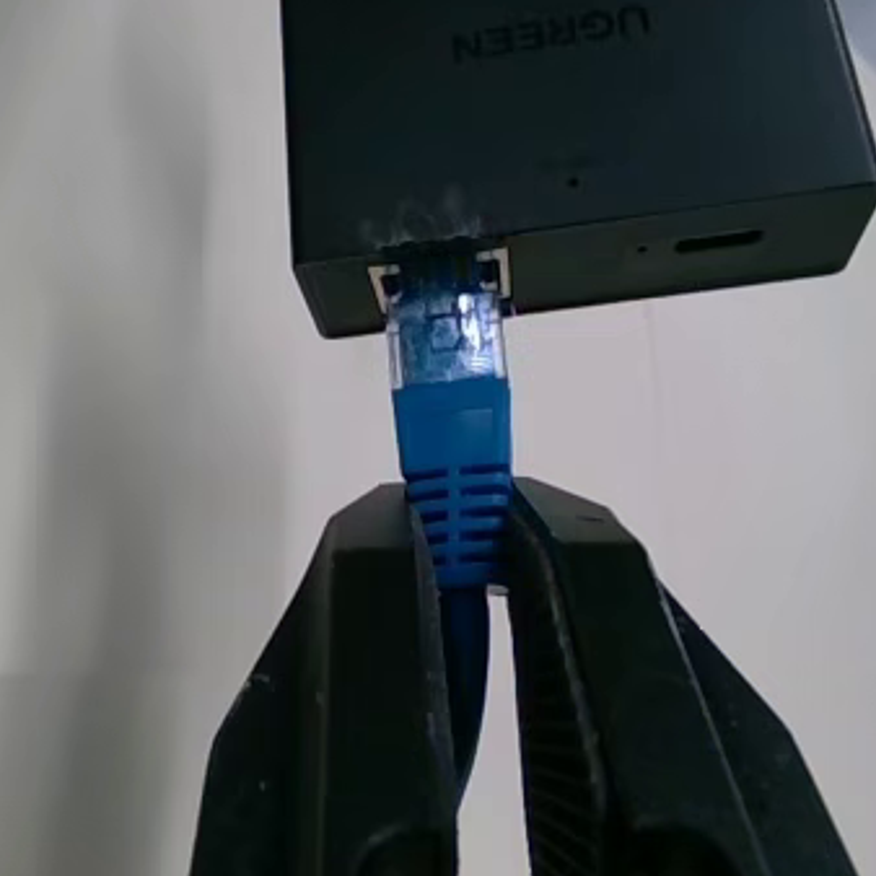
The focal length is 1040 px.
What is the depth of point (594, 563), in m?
0.077
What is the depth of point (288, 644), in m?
0.074
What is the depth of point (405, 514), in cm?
9.0
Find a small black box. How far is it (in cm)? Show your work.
Pixel: (579, 71)
Endpoints: (290, 128), (843, 45)
Span in pixels = √((843 − 290)² + (128 − 45)²) = 559 px
Real span ≈ 5.4 cm
Distance = focal length × real span / span in pixels = 1040 × 5.4 / 559 = 10.0 cm
